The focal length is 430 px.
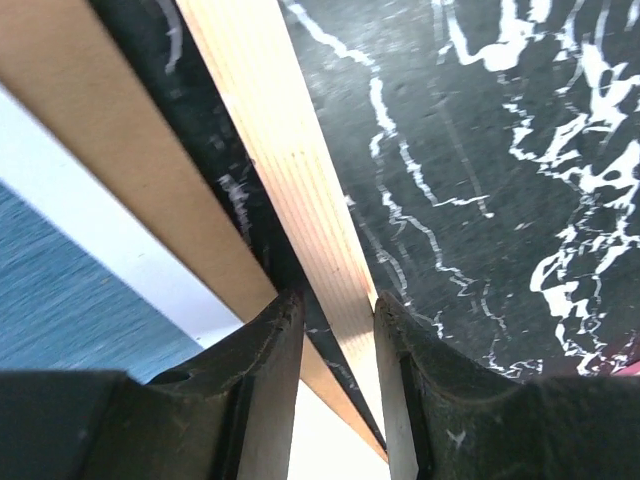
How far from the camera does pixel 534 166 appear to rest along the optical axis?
0.153 m

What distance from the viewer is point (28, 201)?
0.109m

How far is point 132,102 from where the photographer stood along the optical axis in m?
0.104

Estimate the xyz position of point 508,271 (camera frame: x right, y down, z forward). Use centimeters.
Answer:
(8.1, 1.4, 18.2)

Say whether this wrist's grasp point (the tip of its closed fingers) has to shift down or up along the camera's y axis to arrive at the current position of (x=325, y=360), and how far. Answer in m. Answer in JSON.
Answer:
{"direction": "down", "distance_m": 0.031}

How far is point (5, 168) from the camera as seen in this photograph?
103 mm

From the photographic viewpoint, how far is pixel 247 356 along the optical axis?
0.087 metres

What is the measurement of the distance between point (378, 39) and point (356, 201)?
49 mm

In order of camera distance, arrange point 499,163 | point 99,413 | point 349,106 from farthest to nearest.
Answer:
1. point 499,163
2. point 349,106
3. point 99,413

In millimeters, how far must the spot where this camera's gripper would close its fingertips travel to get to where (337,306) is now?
7

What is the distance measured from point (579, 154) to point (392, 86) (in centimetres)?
8.4

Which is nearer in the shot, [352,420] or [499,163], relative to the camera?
[499,163]

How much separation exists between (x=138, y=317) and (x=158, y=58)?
77 mm

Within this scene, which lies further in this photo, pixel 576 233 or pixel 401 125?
pixel 576 233

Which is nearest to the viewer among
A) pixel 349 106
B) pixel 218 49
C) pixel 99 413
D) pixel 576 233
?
pixel 99 413

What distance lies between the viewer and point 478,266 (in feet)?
0.573

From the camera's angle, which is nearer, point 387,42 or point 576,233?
point 387,42

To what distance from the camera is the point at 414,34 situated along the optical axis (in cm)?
11.5

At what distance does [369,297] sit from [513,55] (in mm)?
92

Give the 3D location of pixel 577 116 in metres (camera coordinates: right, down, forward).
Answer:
(0.090, -0.043, 0.146)

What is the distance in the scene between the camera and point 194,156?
0.386 feet

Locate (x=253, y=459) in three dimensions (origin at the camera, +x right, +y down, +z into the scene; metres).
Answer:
(-0.010, 0.034, 0.068)

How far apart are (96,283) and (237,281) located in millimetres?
40

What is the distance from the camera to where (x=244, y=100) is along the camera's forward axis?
10.8 centimetres

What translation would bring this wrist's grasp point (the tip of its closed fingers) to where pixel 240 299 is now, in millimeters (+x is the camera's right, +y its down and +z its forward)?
(-32, 1, -3)

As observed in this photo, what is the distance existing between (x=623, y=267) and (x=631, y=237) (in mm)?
19

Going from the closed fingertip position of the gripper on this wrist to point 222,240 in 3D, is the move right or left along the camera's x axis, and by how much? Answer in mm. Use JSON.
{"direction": "left", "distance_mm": 35}
